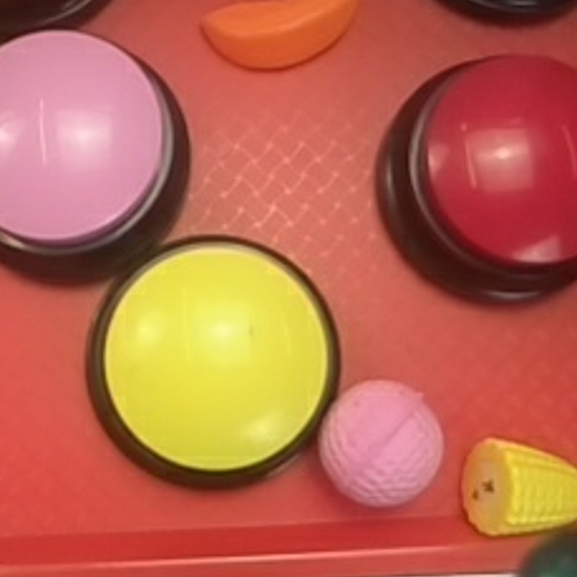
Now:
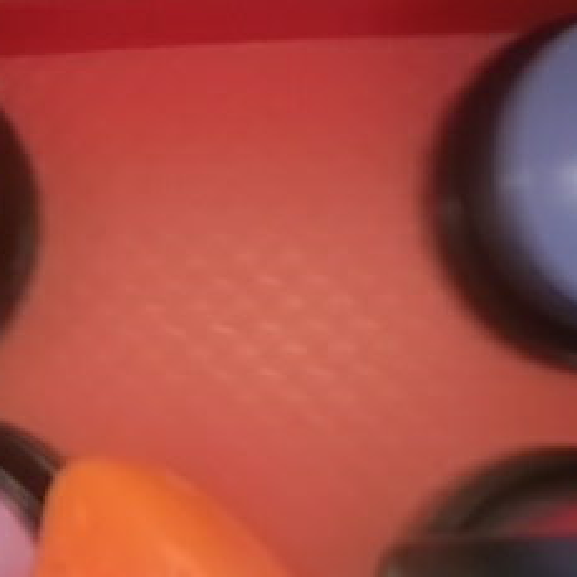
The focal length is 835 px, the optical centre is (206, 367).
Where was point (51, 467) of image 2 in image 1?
[150, 73]
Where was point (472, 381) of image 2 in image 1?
[425, 33]
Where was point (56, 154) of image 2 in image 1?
out of view
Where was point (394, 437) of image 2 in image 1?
[375, 68]
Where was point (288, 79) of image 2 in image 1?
out of view
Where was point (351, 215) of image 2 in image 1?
out of view
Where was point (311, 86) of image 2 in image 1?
out of view
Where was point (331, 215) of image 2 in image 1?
out of view
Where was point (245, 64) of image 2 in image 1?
out of view
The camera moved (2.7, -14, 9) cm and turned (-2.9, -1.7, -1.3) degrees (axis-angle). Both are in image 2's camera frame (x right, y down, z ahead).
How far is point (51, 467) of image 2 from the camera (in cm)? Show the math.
Same point in image 1: (150, 73)
Lens distortion: small
Corrected for the turn = (150, 73) rotated by (2.9, 1.7, 1.3) degrees = (181, 24)
Disparity in y = 24 - 467 = -443 px
Pixels from centre = 24 - 367 = -343 px
Depth = (focal length * move down - pixels from centre * move ahead) / disparity = (835 * (-14) - (-343) * 9) / (-443) = (-11690 - (-3087)) / (-443) = -8603 / (-443) = 19.4 cm
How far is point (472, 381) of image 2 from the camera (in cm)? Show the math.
Same point in image 1: (425, 33)
Lens distortion: small
Corrected for the turn = (425, 33) rotated by (2.9, 1.7, 1.3) degrees = (465, -15)
Disparity in y = -15 - 381 = -396 px
Pixels from centre = -15 - 367 = -382 px
Depth = (focal length * move down - pixels from centre * move ahead) / disparity = (835 * (-14) - (-382) * 9) / (-396) = (-11690 - (-3438)) / (-396) = -8252 / (-396) = 20.8 cm
